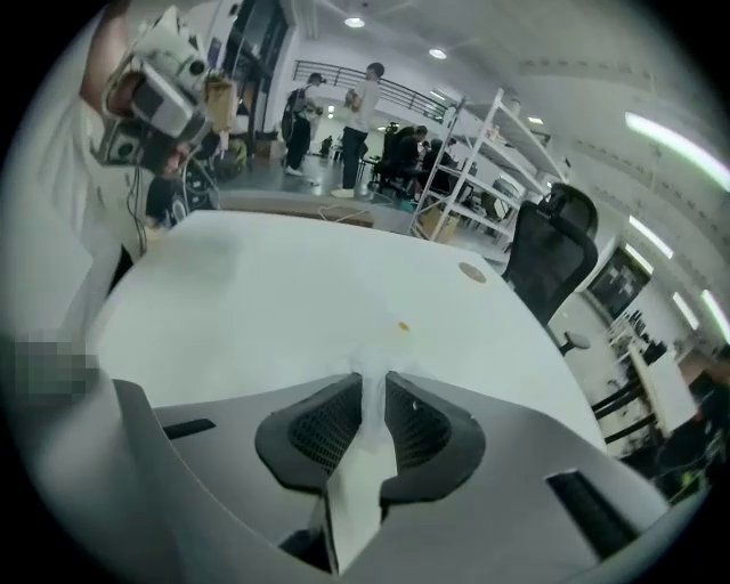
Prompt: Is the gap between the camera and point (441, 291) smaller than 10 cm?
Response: no

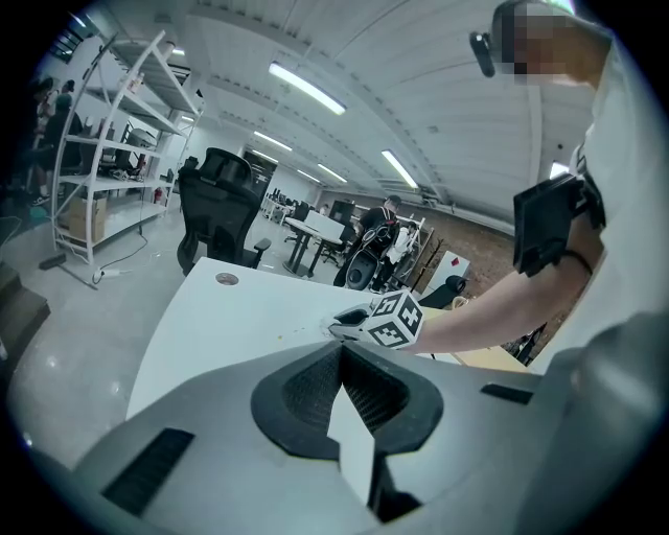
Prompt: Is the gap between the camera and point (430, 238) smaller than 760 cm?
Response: yes

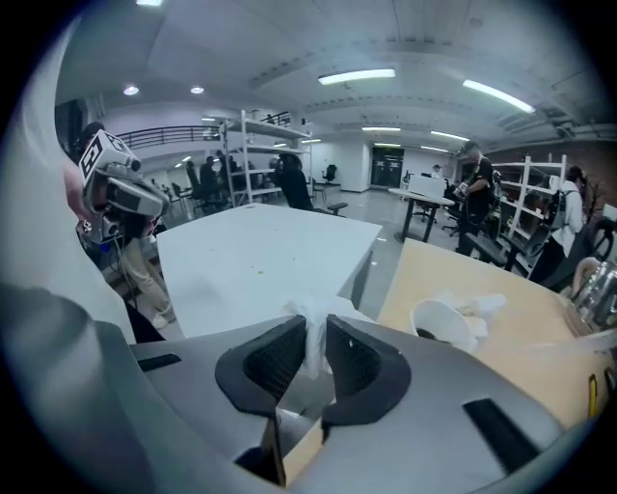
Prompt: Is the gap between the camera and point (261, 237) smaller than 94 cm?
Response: yes

